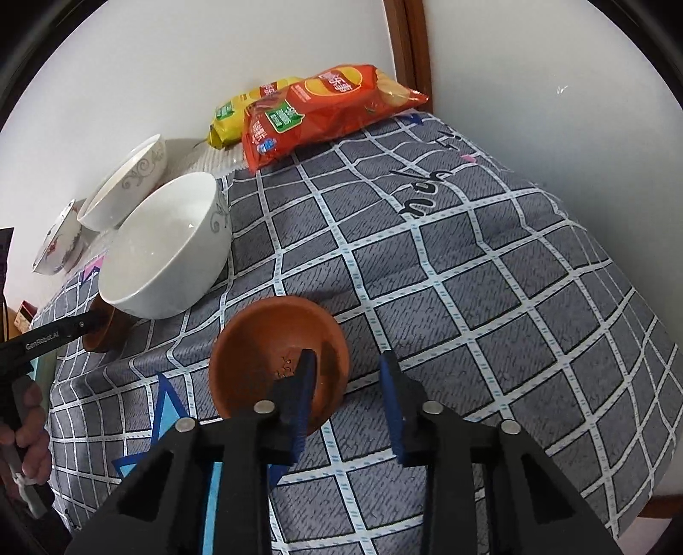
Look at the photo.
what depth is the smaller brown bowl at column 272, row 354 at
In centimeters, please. 12.7 cm
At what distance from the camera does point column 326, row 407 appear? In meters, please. 0.103 m
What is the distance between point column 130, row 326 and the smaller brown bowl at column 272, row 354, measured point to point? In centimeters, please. 17.1 cm
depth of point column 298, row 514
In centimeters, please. 9.4 cm
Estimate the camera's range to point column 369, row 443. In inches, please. 4.3 in
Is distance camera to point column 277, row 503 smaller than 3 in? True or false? False
